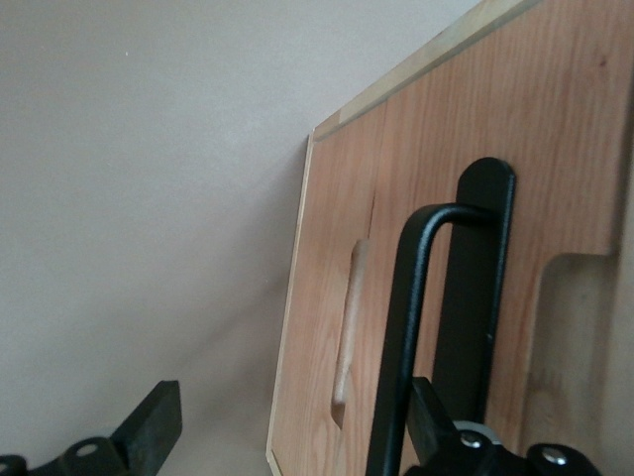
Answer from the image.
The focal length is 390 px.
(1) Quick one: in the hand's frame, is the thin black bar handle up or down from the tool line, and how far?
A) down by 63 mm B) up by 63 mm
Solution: B) up by 63 mm
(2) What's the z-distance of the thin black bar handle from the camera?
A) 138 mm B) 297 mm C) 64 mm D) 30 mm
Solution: A) 138 mm
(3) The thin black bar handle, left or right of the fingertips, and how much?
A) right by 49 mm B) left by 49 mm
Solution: A) right by 49 mm
